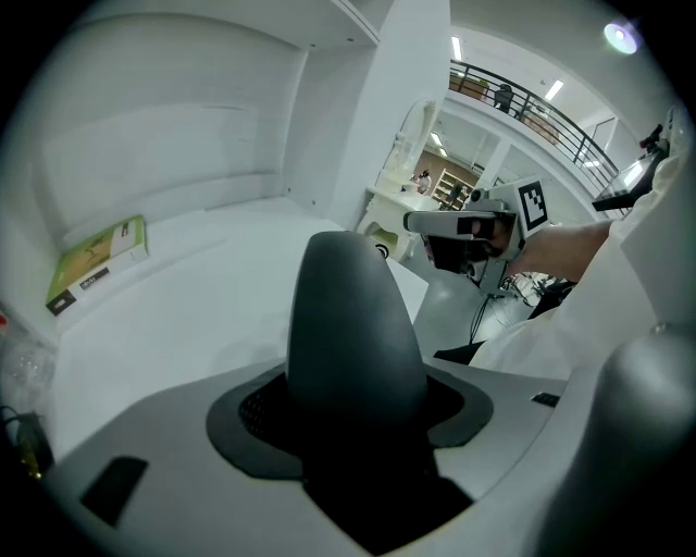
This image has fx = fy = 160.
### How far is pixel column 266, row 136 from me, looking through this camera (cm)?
Approximately 37.0 centimeters.

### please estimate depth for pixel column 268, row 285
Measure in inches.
About 10.0 inches from the camera.

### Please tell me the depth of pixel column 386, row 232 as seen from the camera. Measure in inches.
It's about 49.4 inches away.

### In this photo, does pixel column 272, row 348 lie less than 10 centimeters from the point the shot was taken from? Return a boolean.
False

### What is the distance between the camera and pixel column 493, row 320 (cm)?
Estimated at 165.9 centimeters.

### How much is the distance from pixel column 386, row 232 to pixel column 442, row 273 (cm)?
The distance is about 131.7 centimeters.

